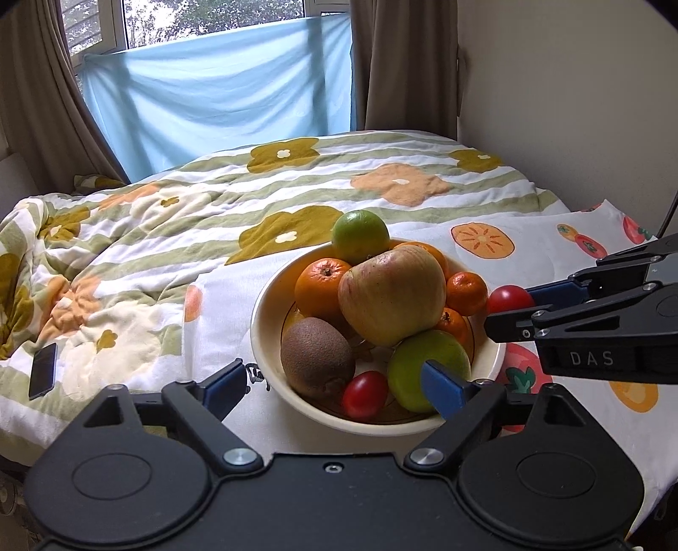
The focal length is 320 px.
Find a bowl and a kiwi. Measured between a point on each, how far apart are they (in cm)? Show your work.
Bowl: pixel (274, 313), depth: about 26.1 cm
Kiwi: pixel (316, 356), depth: about 20.4 cm
Gap across the image: about 4.6 cm
Depth gap = 26.1 - 20.4 = 5.7 cm
Total distance = sqrt(gap across the image^2 + depth gap^2) = sqrt(4.6^2 + 5.7^2) = 7.3 cm
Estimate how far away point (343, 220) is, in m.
0.271
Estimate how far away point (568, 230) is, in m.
0.381
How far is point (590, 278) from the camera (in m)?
0.145
